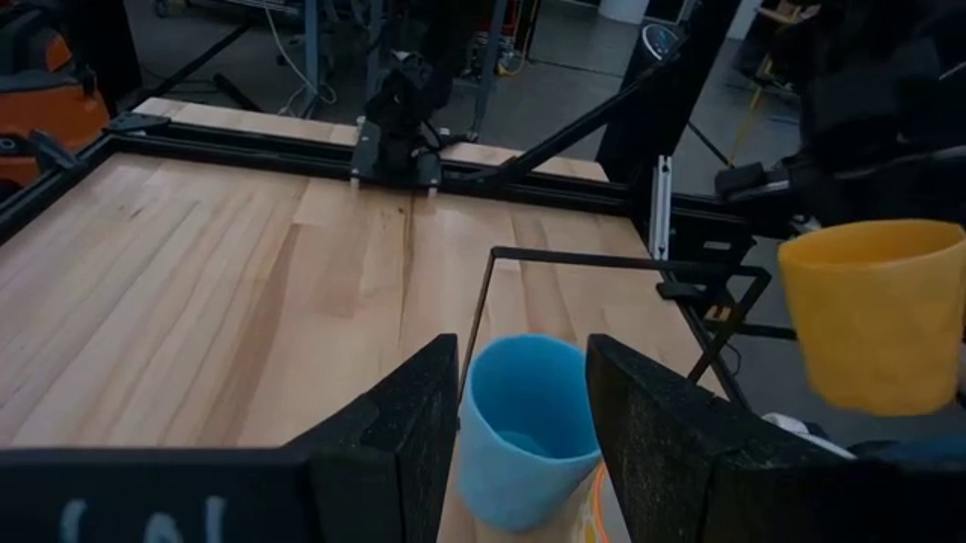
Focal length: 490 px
TCP vertical move in camera frame for the blue mug near (521, 423): Down.
TCP lateral offset to the orange-yellow mug near (876, 308): 15.4 cm right.
the orange-yellow mug near (876, 308) camera range: 20.5 cm.
the blue mug near (521, 423) forward distance from tips along the tool axis: 19.9 cm.
